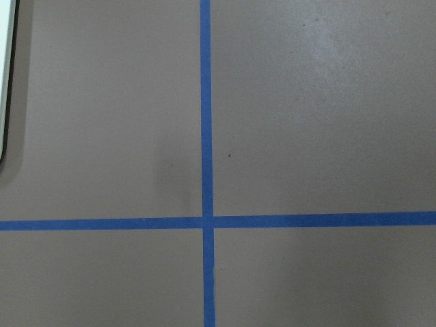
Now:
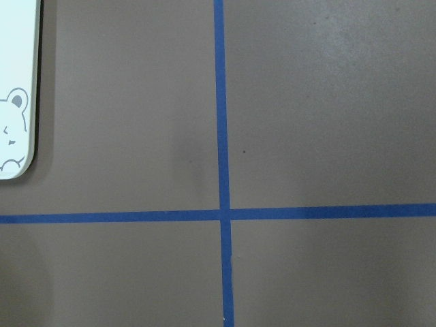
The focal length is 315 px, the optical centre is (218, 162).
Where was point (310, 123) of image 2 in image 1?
[299, 127]
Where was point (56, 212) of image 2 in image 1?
[24, 219]
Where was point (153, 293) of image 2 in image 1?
[128, 308]
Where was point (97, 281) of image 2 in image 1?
[66, 296]
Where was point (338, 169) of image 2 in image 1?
[328, 175]
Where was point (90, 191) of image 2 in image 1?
[62, 196]
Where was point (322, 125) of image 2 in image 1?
[311, 128]
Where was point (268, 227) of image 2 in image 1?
[254, 236]
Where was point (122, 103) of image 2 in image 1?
[100, 102]
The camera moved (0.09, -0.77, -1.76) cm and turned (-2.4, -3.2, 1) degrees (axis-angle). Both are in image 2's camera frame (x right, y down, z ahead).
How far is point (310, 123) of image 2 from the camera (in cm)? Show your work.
In image 1: (299, 127)
Lens distortion: small
Without the rotation = (299, 127) rotated by (2.4, 3.2, -1) degrees = (318, 111)
Disparity in y = 111 - 123 = -12 px
Pixels from centre = 111 - 162 = -51 px
Depth = (focal length × move down - pixels from centre × move ahead) / disparity = (315 × (-0.77) - (-51) × (-1.76)) / (-12) = (-242.55 - 89.76) / (-12) = -332.31 / (-12) = 27.7 cm
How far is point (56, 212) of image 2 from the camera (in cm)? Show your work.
In image 1: (24, 219)
Lens distortion: small
Without the rotation = (24, 219) rotated by (2.4, 3.2, -1) degrees = (50, 207)
Disparity in x = 50 - 56 = -6 px, too small to triangulate
Depth by eye ≈ 35.5 cm
